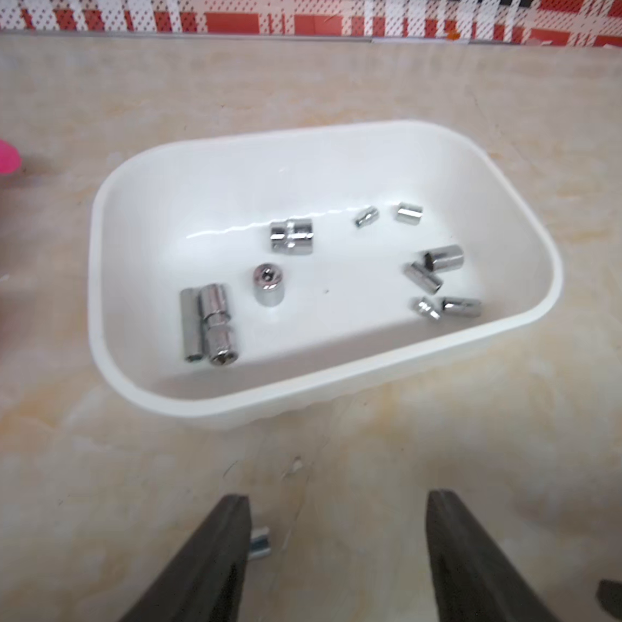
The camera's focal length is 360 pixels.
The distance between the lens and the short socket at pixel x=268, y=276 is 237 mm.
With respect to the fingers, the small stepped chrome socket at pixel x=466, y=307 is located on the right.
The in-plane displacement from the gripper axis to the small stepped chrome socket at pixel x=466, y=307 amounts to 91 mm to the right and 29 mm down.
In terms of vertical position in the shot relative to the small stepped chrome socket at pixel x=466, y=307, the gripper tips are further down.
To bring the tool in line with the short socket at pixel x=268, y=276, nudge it left.
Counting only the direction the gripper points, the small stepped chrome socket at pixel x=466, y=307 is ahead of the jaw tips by 163 mm.
